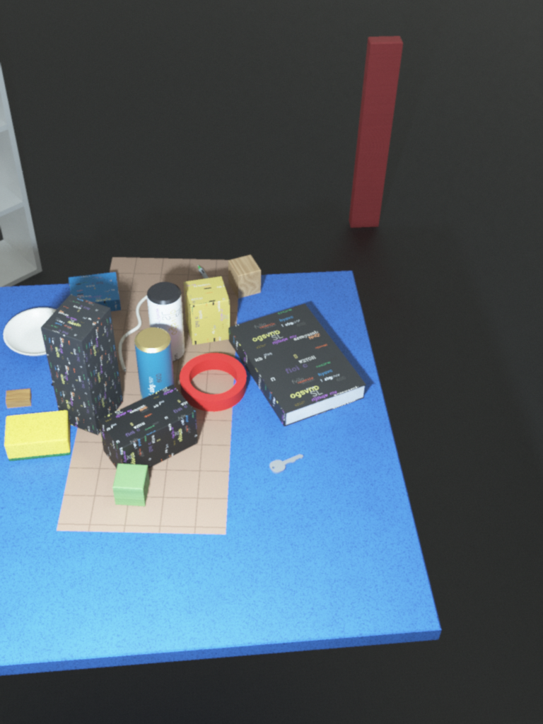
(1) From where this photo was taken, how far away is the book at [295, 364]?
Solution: 1.46 meters
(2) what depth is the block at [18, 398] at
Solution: 1.41 meters
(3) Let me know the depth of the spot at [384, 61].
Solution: 2.72 meters
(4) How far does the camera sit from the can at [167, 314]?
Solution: 1.42 meters
